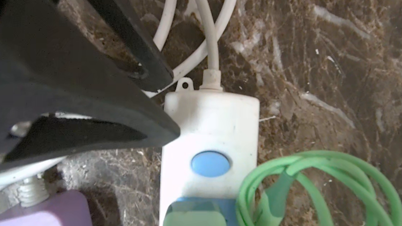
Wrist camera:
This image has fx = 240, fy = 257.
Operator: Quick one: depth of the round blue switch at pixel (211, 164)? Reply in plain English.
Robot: As far as I can tell, the round blue switch at pixel (211, 164) is 4.9 in from the camera.
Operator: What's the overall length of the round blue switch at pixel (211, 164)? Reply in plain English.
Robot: Tip to tip, the round blue switch at pixel (211, 164) measures about 0.8 in.
